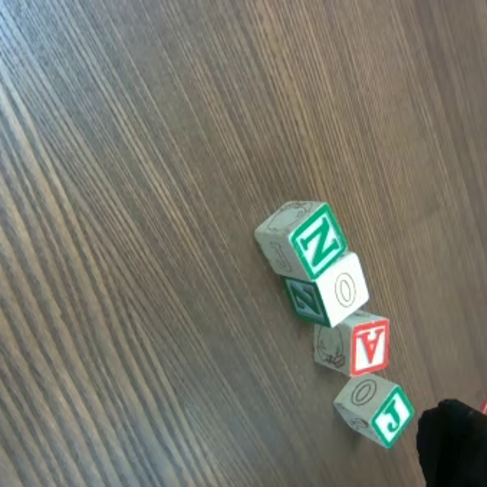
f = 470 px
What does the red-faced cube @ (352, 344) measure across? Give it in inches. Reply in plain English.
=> Probably around 1.6 in.
